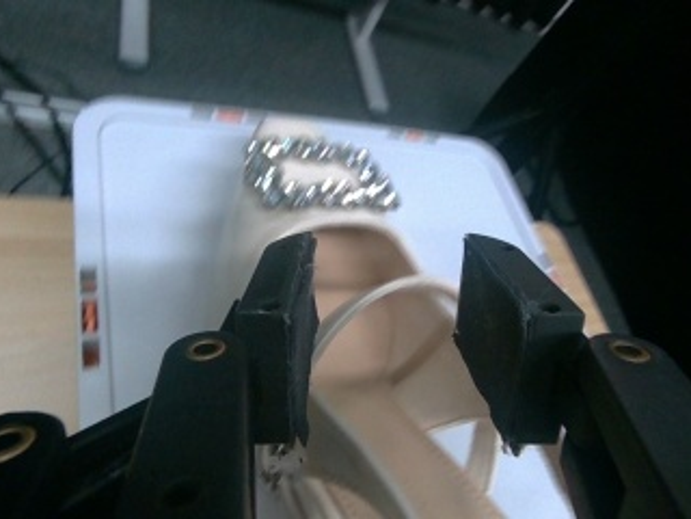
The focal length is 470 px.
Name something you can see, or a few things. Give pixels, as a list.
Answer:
- shoe [361,245]
- rhinestone buckle [320,180]

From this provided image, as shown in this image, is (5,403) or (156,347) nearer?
(156,347)

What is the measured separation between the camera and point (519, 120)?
1.361 m

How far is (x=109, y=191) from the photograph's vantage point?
0.579 feet

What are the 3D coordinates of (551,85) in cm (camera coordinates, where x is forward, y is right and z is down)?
(127.5, 56.5, -47.6)

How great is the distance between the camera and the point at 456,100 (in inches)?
67.34

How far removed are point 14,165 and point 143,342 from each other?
102.6 centimetres

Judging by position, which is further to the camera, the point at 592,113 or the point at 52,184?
the point at 592,113

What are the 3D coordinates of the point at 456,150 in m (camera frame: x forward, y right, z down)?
(0.291, 0.069, -0.068)

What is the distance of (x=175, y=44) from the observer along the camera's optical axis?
1297 mm

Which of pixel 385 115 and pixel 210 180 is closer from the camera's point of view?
pixel 210 180

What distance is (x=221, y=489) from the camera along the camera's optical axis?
1.91 inches

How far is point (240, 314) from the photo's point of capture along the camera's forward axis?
0.246ft

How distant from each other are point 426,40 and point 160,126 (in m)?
1.880

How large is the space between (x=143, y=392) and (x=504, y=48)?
7.633ft

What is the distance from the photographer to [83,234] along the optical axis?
0.164 metres

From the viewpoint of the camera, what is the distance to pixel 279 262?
0.091m

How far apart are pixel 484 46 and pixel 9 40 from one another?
174.2 centimetres
